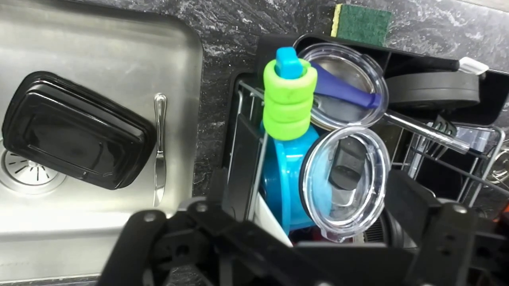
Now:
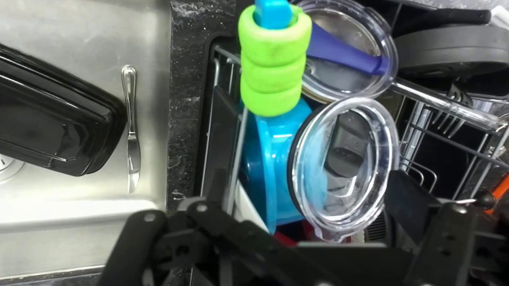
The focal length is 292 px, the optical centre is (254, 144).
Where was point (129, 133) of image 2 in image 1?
[157, 152]
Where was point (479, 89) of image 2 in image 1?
[464, 119]
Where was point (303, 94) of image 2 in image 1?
[312, 123]
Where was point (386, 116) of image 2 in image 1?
[378, 141]
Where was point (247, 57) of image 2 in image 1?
[269, 97]
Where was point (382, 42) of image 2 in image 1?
[376, 81]
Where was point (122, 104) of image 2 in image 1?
[153, 126]
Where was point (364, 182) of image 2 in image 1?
[362, 194]
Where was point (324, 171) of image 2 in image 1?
[329, 184]
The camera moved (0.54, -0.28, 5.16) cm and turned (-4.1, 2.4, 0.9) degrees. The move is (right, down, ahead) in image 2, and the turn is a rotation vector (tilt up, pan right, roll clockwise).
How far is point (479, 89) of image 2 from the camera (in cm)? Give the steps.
Same point in image 1: (464, 119)
Lens distortion: small
With the camera's turn undone = (464, 119) rotated by (4.1, -2.4, -0.9) degrees = (447, 96)
Shift in x = 447 - 479 = -32 px
Pixels from centre = 447 - 254 = 193 px
Depth = (focal length * move right - pixels from centre * move ahead) / shift = (292 * 0.54 - 193 * 5.16) / (-32) = (157.68 - 995.88) / (-32) = -838.2 / (-32) = 26.2 cm
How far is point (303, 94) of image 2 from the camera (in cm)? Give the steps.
Same point in image 1: (312, 123)
Lens distortion: small
With the camera's turn undone = (312, 123) rotated by (4.1, -2.4, -0.9) degrees = (299, 101)
Shift in y = 101 - 94 = 7 px, too small to triangulate
Estimated depth: about 20.0 cm
